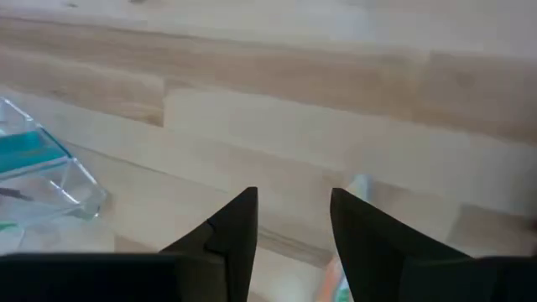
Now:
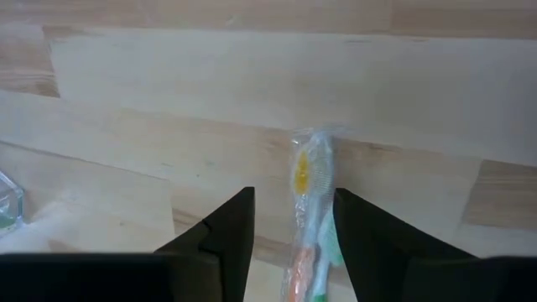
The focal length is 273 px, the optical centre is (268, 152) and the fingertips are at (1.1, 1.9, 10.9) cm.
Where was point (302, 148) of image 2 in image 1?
[350, 185]
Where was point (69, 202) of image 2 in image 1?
[144, 205]
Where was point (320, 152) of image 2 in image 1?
[361, 188]
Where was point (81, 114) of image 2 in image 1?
[179, 141]
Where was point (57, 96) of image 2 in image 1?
[161, 126]
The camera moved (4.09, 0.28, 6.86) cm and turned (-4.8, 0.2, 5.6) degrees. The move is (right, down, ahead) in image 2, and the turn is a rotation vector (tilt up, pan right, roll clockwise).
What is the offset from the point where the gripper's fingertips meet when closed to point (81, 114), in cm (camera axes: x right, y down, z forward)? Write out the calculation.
Same point in image 1: (179, 141)
Lens distortion: small
With the camera's turn undone = (179, 141) rotated by (4.8, -0.2, -5.6) degrees = (176, 127)
Disparity in x = 176 − 81 = 95 px
Pixels from centre = 176 − 268 = -92 px
Depth = (focal length × move right − pixels from centre × move ahead) ÷ disparity = (273 × 4.09 − (-92) × 6.86) ÷ 95 = (1116.57 − (-631.12)) ÷ 95 = 1747.69 ÷ 95 = 18.4 cm
Right of the camera = (x − centre x) × depth ÷ focal length = (81 − 268) × 18.4 ÷ 273 = -12.6 cm
Down from the camera = (y − centre y) × depth ÷ focal length = (114 − 152) × 18.4 ÷ 273 = -2.6 cm
Offset = (right, down, depth) − fingertips = (-12.6, -2.6, 18.4) − (1.1, 1.9, 10.9) = (-13.7, -4.5, 7.5) cm
Between the fingers? no
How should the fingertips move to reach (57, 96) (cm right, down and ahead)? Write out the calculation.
Same point in image 1: (161, 126)
Lens distortion: small
With the camera's turn undone = (161, 126) rotated by (4.8, -0.2, -5.6) degrees = (156, 113)
Disparity in x = 156 − 57 = 99 px
Pixels from centre = 156 − 268 = -112 px
Depth = (focal length × move right − pixels from centre × move ahead) ÷ disparity = (273 × 4.09 − (-112) × 6.86) ÷ 99 = (1116.57 − (-768.32)) ÷ 99 = 1884.89 ÷ 99 = 19.0 cm
Right of the camera ≈ -14.9 cm
Down from the camera ≈ -3.9 cm
Offset = (right, down, depth) − fingertips = (-14.9, -3.9, 19.0) − (1.1, 1.9, 10.9) = (-16.0, -5.8, 8.1) cm
Between the fingers? no
